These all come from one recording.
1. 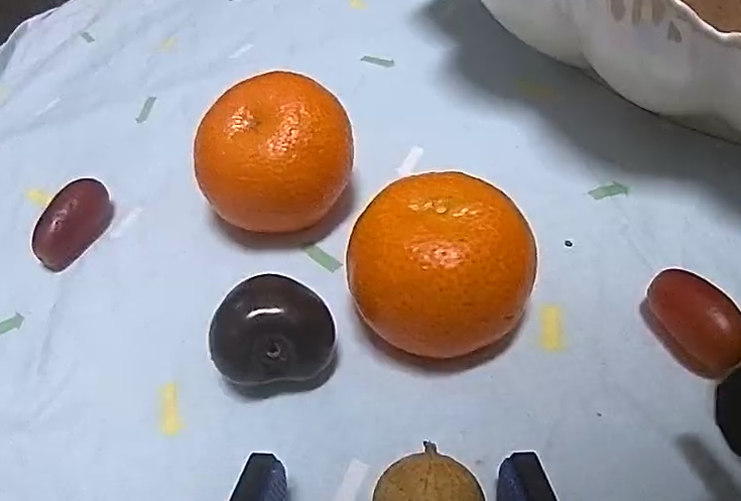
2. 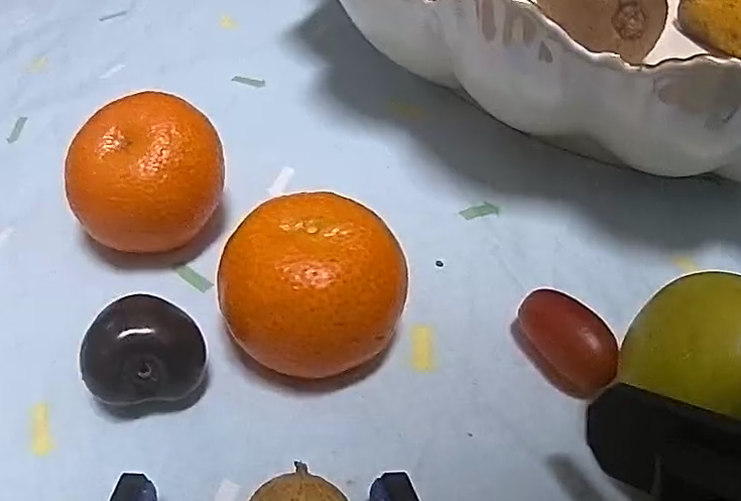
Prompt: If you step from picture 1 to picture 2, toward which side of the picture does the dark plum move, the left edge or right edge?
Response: left edge

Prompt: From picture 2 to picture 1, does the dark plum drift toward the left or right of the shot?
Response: right

